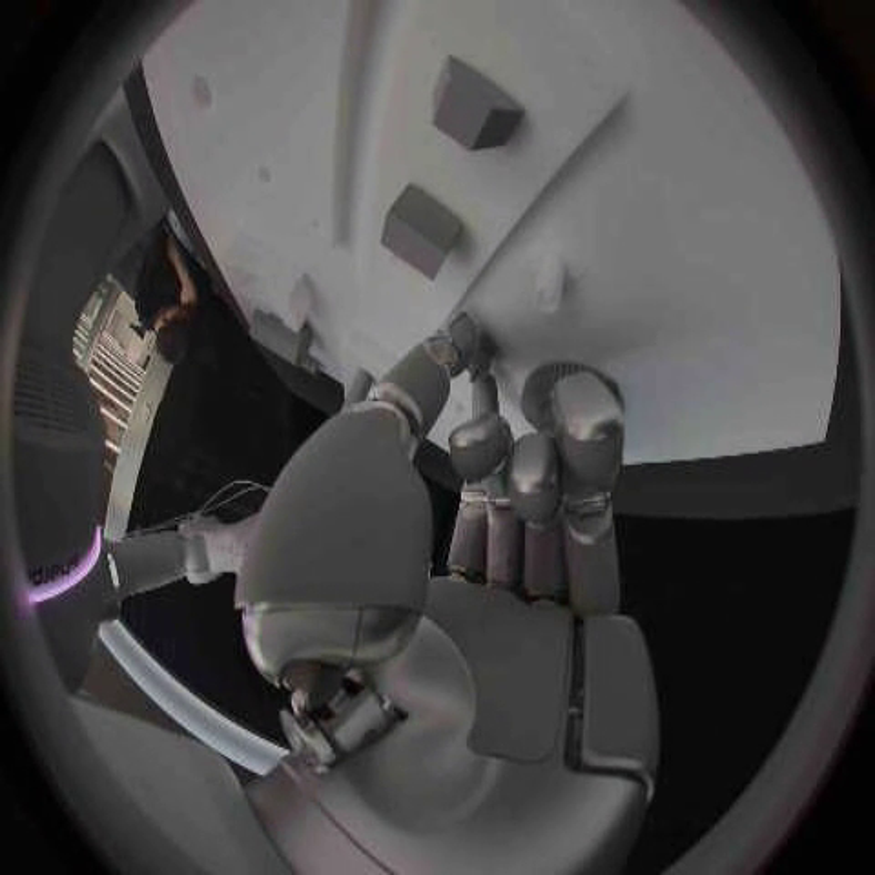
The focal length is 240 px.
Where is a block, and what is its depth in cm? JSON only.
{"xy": [418, 228], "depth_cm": 6.4}
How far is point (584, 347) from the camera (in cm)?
10.1
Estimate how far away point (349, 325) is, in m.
0.18
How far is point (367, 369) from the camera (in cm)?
21.1
